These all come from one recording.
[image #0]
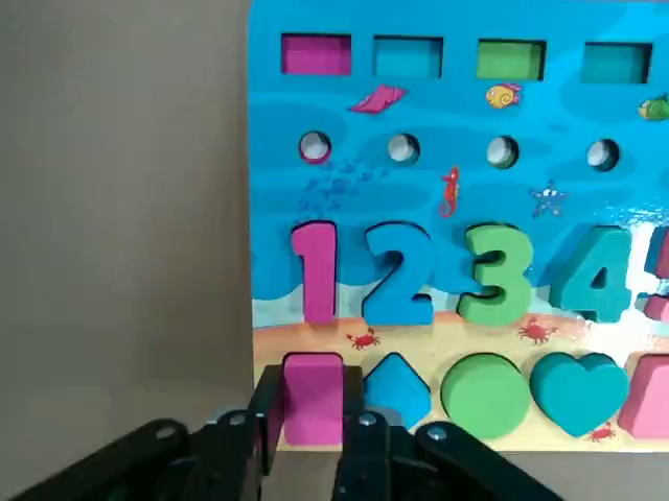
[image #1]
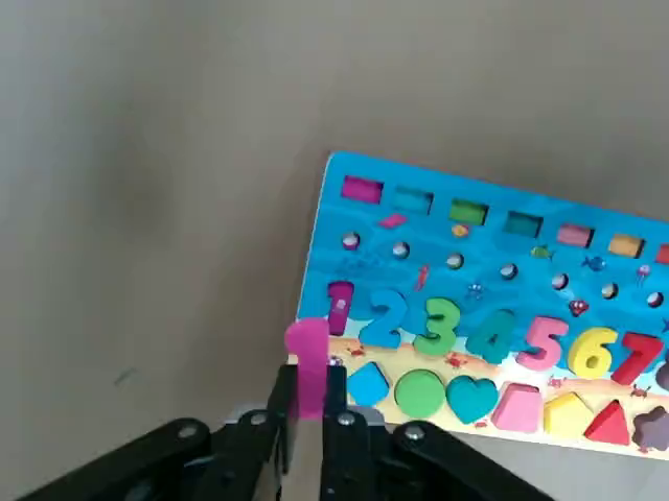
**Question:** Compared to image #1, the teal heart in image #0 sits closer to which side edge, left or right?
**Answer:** Right.

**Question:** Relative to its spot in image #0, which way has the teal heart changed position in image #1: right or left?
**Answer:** Left.

